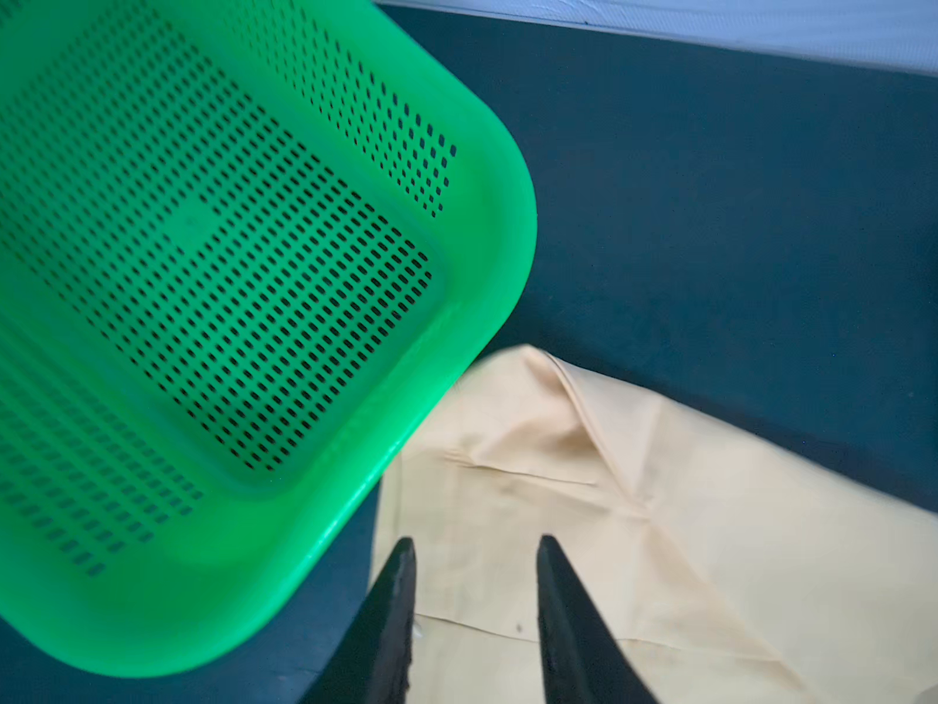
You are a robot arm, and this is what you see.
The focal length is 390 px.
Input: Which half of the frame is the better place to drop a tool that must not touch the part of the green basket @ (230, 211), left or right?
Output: right
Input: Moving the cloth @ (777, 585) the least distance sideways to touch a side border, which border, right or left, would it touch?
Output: right
